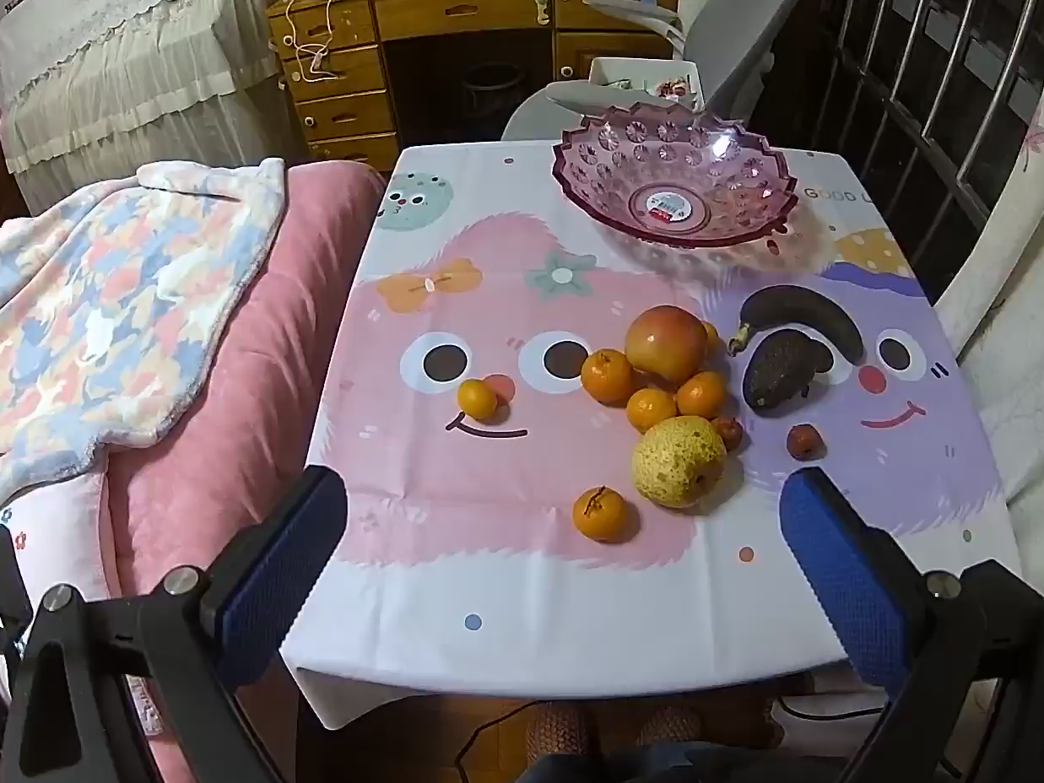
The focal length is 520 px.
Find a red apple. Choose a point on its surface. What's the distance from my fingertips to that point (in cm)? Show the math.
Where the fingertips would meet: at (557, 460), depth ≈ 13.1 cm
Red apple: at (667, 342), depth ≈ 39.8 cm
Forward = object depth - fingertip depth = 39.8 - 13.1 = 26.7 cm
Right of the fingertips ≈ 8.5 cm
Down from the fingertips ≈ -2.1 cm
Straight-line distance = √(forward² + right² + down²) = √(26.7² + 8.5² + (-2.1)²) = 28.1 cm
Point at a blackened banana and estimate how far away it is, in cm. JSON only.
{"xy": [802, 313], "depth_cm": 47.2}
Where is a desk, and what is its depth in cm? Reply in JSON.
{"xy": [477, 648], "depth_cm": 31.5}
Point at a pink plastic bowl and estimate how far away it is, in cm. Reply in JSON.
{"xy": [675, 191], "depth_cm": 61.3}
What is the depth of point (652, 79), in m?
1.111
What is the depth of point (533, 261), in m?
0.543
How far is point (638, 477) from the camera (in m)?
0.359
